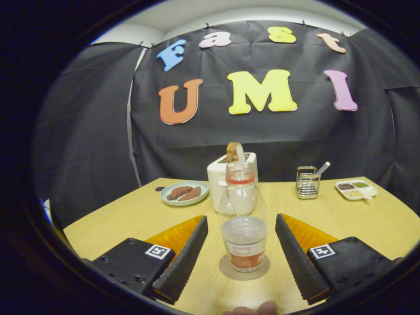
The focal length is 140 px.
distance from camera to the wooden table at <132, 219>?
About 0.405 meters.
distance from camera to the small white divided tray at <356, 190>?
About 0.272 meters.
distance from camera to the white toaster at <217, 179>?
About 0.351 meters.
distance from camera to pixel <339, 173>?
About 0.482 meters.
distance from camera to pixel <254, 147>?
About 0.650 meters.
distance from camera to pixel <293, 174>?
About 0.589 meters.
